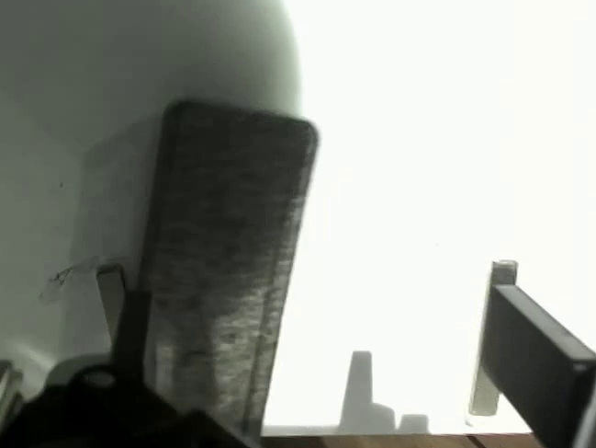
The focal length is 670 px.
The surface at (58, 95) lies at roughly 10 inches from the camera.
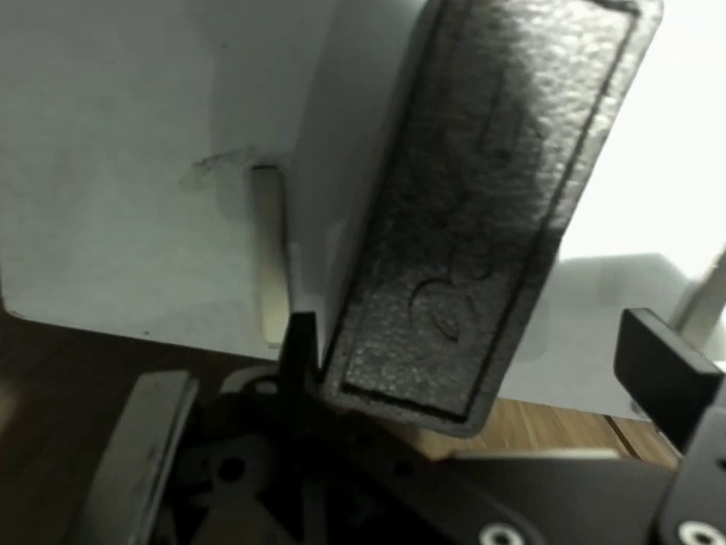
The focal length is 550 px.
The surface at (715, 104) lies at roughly 6 inches from the camera.
